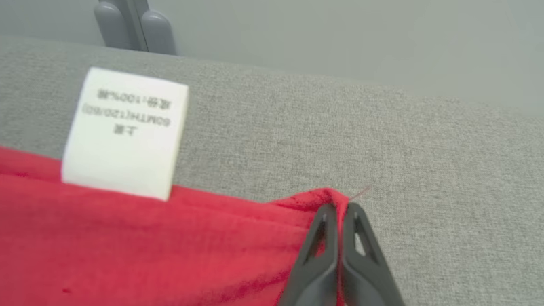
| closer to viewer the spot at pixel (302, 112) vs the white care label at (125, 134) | white care label at (125, 134) |
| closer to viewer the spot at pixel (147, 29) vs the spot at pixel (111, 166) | spot at pixel (111, 166) |
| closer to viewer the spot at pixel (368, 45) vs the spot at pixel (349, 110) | spot at pixel (349, 110) |
